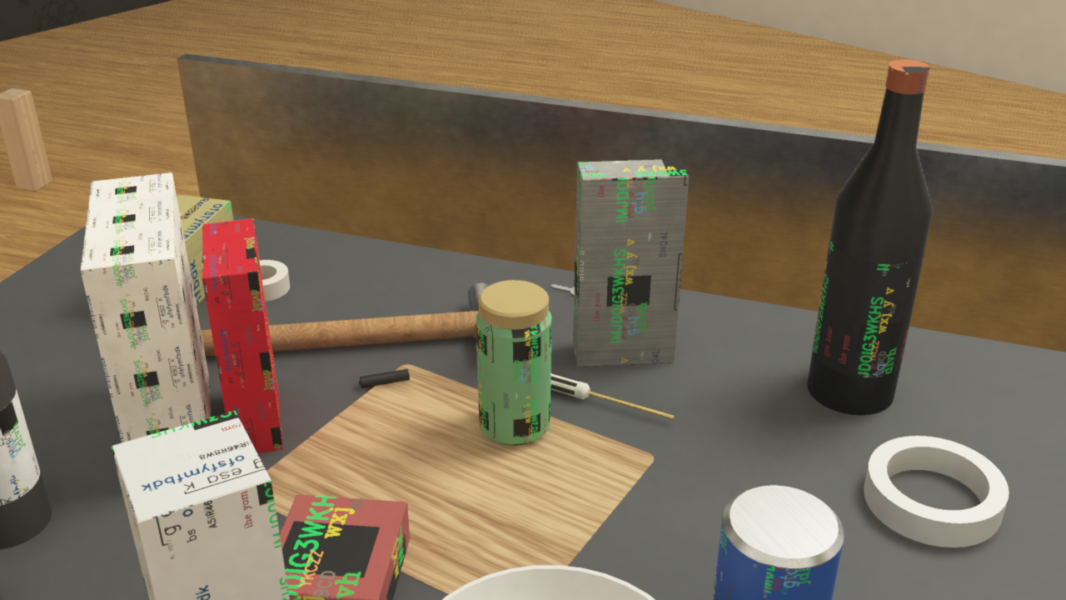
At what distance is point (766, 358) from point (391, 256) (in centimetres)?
42.5

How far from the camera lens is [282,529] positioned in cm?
77.8

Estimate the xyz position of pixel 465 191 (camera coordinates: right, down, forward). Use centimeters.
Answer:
(-8.3, -13.4, 135.4)

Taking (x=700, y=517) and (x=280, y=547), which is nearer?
(x=280, y=547)

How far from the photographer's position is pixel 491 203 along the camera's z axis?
135.1cm

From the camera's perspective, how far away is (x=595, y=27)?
4214 mm

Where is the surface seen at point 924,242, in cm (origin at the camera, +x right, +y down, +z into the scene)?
(31.5, -4.7, 88.6)

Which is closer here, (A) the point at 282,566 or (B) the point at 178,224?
(A) the point at 282,566

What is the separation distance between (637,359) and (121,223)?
18.28 inches

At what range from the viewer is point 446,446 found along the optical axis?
919 mm

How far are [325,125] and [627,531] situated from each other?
0.746 meters

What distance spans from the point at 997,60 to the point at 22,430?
11.820 feet

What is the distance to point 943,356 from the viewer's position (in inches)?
40.85

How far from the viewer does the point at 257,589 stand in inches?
24.50

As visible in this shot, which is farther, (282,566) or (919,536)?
(919,536)

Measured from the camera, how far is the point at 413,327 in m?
1.041

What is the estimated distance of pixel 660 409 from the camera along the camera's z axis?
96.4 centimetres
